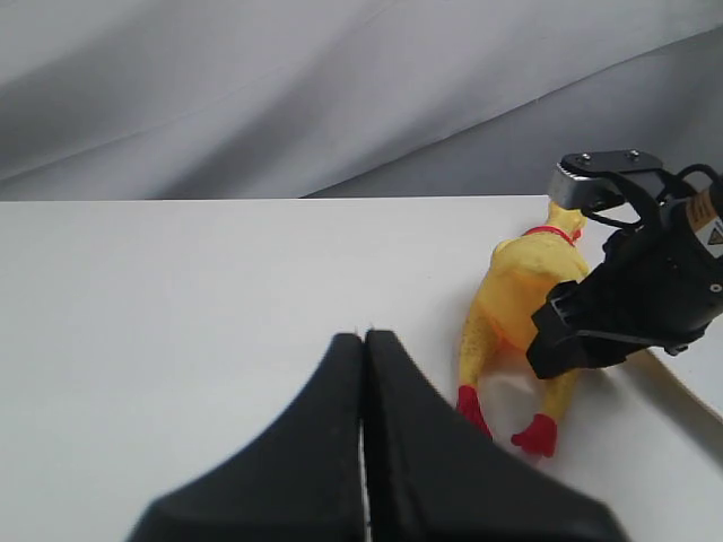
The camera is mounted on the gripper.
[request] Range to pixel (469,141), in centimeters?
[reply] 85.4 cm.
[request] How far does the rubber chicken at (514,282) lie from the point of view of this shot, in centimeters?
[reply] I'd estimate 37.1 cm.
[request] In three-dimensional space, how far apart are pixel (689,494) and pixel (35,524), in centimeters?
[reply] About 35.2 cm apart.
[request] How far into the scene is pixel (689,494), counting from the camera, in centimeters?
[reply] Close to 31.1 cm.
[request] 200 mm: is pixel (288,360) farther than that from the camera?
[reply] Yes.
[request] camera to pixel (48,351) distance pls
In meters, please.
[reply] Looks like 0.405 m.
